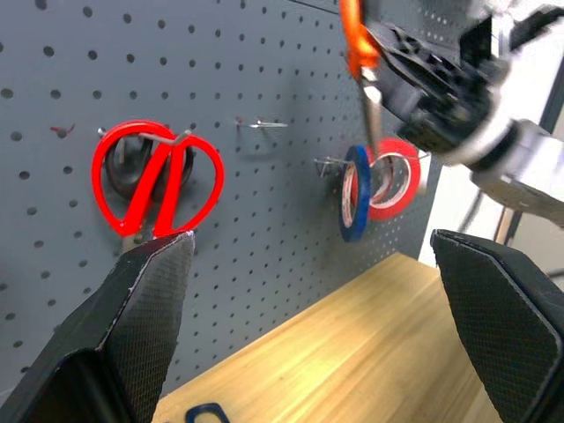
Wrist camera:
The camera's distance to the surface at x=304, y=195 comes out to 426 mm.
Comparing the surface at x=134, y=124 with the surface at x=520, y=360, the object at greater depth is the surface at x=134, y=124.
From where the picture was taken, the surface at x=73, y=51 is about 223 mm away.
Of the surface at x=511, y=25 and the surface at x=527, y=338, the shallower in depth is the surface at x=527, y=338.
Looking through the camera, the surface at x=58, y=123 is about 230 mm away.
